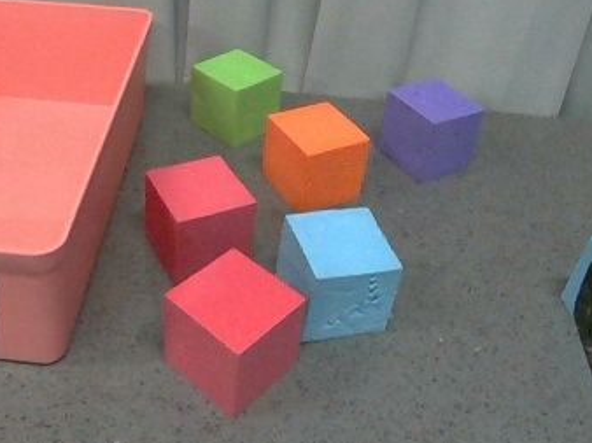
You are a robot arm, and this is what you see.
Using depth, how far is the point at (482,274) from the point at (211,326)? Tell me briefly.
The real-world distance between the point at (482,274) and the point at (211,326) is approximately 241mm.
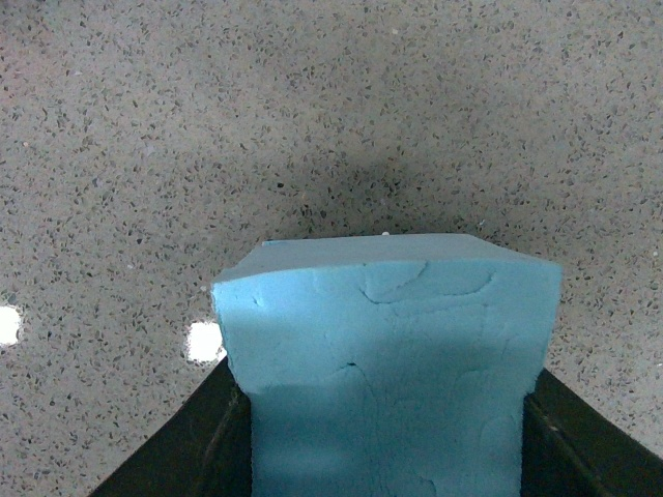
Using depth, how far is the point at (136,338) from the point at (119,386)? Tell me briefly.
The real-world distance between the point at (136,338) and the point at (119,386) is approximately 24mm.
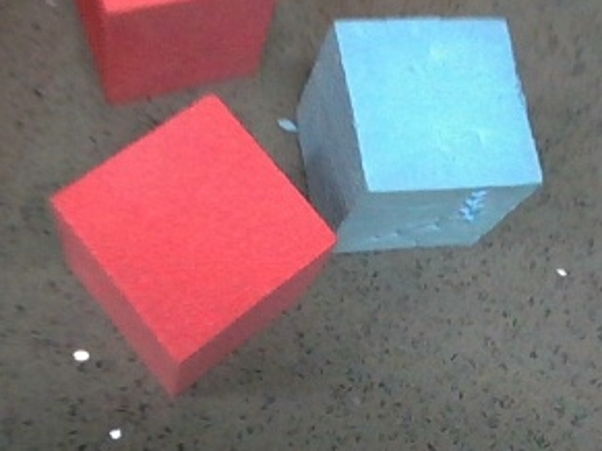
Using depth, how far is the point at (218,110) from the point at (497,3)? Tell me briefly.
The real-world distance between the point at (218,110) and the point at (497,3) is approximately 170mm.
